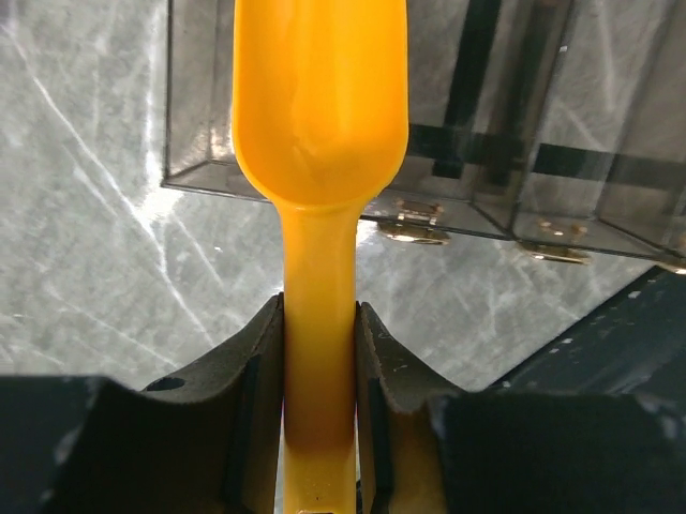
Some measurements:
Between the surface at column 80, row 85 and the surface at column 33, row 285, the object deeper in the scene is the surface at column 33, row 285.
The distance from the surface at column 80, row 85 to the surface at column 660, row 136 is 12.9 in.
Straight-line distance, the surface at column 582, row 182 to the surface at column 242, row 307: 8.9 in.
